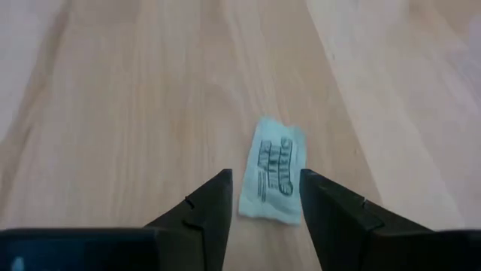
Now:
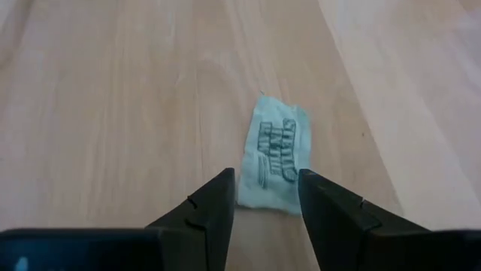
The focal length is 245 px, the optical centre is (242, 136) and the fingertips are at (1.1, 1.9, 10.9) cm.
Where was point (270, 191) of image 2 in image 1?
[268, 202]
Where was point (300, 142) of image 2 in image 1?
[296, 159]
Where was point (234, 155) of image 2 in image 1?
[237, 170]
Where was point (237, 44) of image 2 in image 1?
[240, 68]
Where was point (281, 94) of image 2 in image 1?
[280, 115]
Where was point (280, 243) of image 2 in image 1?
[277, 251]
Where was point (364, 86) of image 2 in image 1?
[356, 105]
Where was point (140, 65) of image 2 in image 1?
[155, 90]
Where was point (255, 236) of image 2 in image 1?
[254, 243]
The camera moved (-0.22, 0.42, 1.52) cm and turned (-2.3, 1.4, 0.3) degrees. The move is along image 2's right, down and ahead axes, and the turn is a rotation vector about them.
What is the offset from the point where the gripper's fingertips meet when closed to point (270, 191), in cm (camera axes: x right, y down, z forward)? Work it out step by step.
Same point in image 1: (268, 202)
Lens distortion: small
Corrected for the turn = (268, 202) rotated by (2.3, -1.4, -0.3) degrees = (262, 191)
Shift in x = 262 - 270 = -8 px, too small to triangulate
Depth by eye ≈ 11.0 cm
Right of the camera = (x - centre x) × depth / focal length = (270 - 242) × 11.0 / 245 = 1.3 cm
Down from the camera = (y - centre y) × depth / focal length = (191 - 136) × 11.0 / 245 = 2.5 cm
Offset = (right, down, depth) - fingertips = (1.3, 2.5, 11.0) - (1.1, 1.9, 10.9) = (0.2, 0.6, 0.1) cm
Between the fingers? yes
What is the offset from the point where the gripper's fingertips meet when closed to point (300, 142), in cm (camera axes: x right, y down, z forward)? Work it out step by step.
Same point in image 1: (296, 159)
Lens distortion: small
Corrected for the turn = (296, 159) rotated by (2.3, -1.4, -0.3) degrees = (290, 149)
Shift in x = 290 - 300 = -10 px
Pixels from centre = 290 - 242 = 48 px
Depth = (focal length × move right - pixels from centre × move ahead) / shift = (245 × (-0.22) - 48 × 1.52) / (-10) = (-53.9 - 72.96) / (-10) = -126.86 / (-10) = 12.7 cm
Right of the camera = (x - centre x) × depth / focal length = (300 - 242) × 12.7 / 245 = 3.0 cm
Down from the camera = (y - centre y) × depth / focal length = (142 - 136) × 12.7 / 245 = 0.3 cm
Offset = (right, down, depth) - fingertips = (3.0, 0.3, 12.7) - (1.1, 1.9, 10.9) = (1.9, -1.6, 1.8) cm
Between the fingers? no
